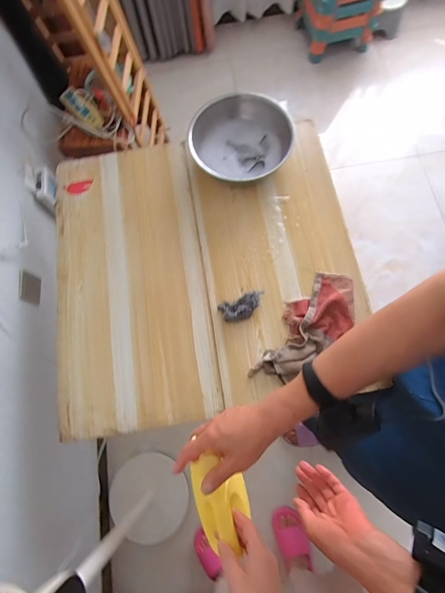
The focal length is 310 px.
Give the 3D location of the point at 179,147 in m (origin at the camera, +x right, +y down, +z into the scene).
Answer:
(-0.128, -0.445, 0.929)

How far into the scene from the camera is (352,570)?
1.181ft

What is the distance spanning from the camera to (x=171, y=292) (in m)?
0.80

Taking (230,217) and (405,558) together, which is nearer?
(405,558)

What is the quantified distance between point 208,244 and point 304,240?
0.26m

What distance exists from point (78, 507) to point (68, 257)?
899 mm

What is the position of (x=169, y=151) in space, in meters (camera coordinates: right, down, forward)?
(-0.160, -0.434, 0.929)

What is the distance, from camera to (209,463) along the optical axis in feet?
1.35

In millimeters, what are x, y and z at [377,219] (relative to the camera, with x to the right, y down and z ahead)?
(684, -338, 1370)

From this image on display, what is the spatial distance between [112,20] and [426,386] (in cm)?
136.1

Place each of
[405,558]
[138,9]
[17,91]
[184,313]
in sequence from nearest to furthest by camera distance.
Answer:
[405,558] → [184,313] → [17,91] → [138,9]

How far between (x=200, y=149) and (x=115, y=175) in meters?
0.26

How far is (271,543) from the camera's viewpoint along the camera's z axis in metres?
1.19

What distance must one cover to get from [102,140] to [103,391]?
82.8 centimetres

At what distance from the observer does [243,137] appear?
0.90 metres

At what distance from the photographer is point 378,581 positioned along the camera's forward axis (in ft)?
1.11

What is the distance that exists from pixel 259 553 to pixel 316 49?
6.888 feet

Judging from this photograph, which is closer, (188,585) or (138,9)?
(188,585)

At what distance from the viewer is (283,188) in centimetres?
86.8

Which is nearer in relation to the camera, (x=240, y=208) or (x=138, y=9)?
(x=240, y=208)

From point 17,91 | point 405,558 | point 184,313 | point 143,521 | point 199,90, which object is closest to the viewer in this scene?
point 405,558

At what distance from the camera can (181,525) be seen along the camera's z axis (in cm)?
110.1

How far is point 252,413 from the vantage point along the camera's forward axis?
38.6 cm
